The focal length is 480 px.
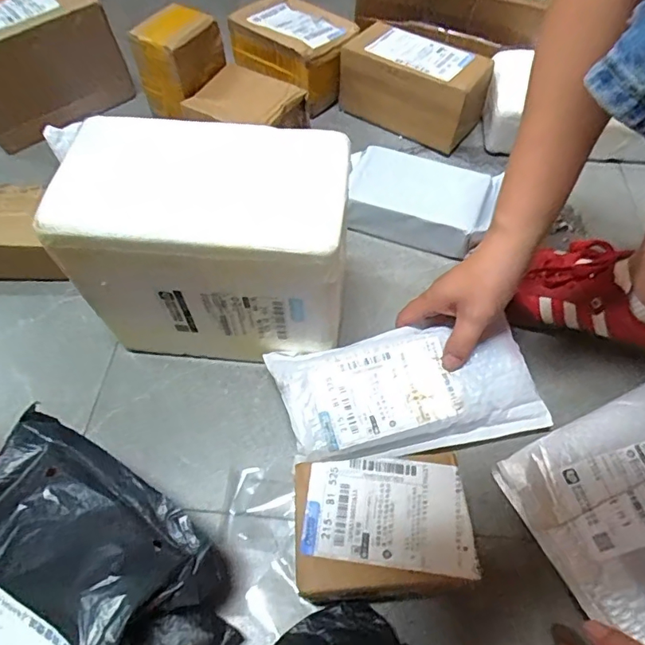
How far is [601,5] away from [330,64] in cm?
45.0

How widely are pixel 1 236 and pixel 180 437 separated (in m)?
0.291

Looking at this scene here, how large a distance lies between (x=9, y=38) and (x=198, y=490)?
60.2 centimetres

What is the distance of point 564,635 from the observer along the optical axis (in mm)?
388

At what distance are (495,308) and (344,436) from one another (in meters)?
0.174

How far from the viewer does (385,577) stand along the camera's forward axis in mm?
339

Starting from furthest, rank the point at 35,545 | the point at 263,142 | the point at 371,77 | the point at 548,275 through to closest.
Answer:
the point at 371,77, the point at 548,275, the point at 263,142, the point at 35,545

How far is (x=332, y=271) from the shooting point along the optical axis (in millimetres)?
372

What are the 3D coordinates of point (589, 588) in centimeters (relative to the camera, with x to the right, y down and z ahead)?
(21.5, 21.4, 39.0)

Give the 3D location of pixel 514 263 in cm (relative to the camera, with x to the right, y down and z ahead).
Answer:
(16.4, -5.0, 41.3)

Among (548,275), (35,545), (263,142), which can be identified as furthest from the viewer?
(548,275)

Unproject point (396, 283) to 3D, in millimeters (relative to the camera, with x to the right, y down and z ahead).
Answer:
(88, -47, 576)

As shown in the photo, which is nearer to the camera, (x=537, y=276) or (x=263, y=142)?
(x=263, y=142)

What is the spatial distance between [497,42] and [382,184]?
0.327 metres

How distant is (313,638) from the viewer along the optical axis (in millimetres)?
364

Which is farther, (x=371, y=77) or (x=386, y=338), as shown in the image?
(x=371, y=77)

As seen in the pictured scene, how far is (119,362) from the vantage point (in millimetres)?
515

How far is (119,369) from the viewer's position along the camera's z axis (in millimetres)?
512

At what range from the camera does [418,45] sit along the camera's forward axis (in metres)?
0.696

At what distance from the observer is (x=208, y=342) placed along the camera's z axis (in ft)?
1.591

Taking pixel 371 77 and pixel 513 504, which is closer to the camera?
pixel 513 504

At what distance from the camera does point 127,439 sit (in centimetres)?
47.1

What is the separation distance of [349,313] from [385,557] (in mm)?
269
